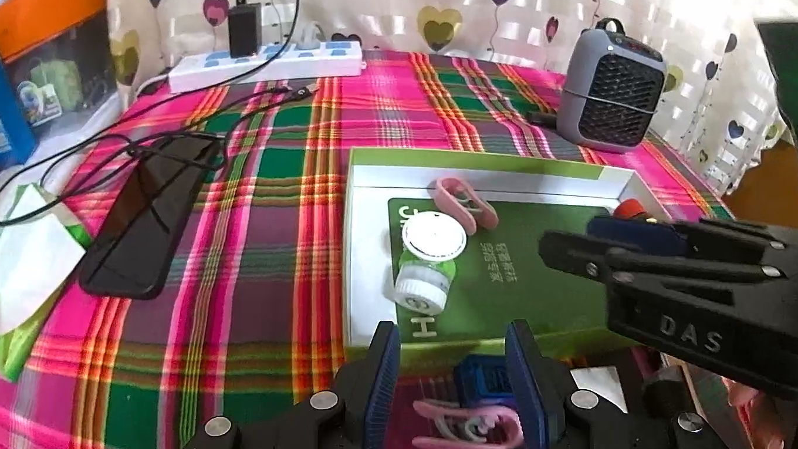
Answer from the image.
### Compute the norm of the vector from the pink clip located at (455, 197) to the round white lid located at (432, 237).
6.8 centimeters.

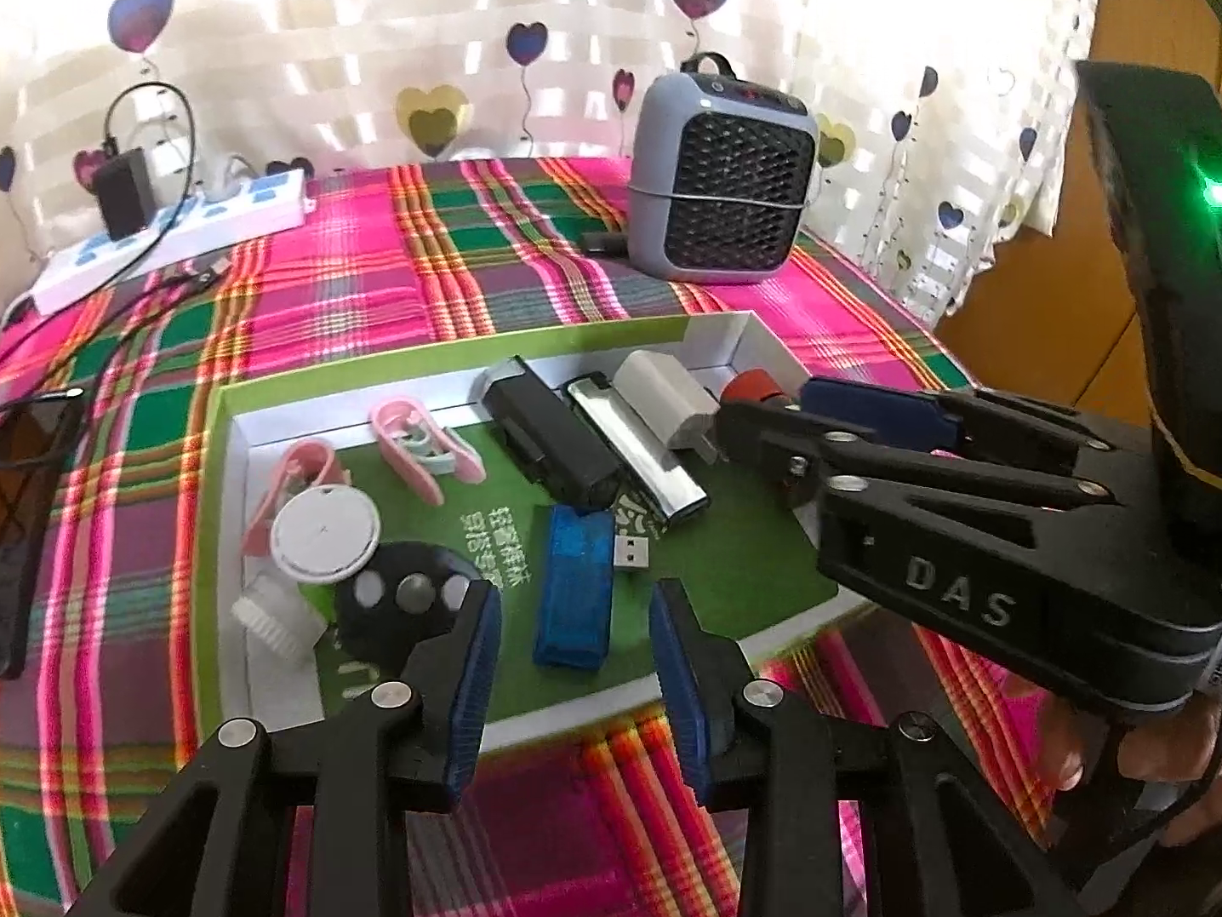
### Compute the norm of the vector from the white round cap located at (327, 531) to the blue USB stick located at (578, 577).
7.6 centimeters.

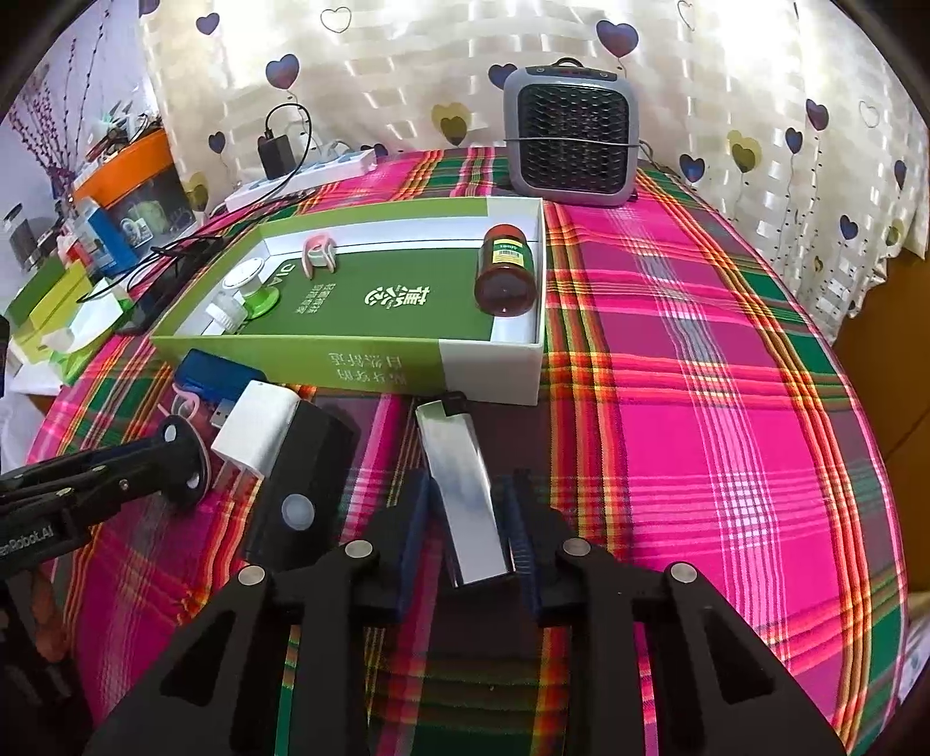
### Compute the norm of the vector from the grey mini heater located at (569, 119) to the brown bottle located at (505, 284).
18.8 centimeters.

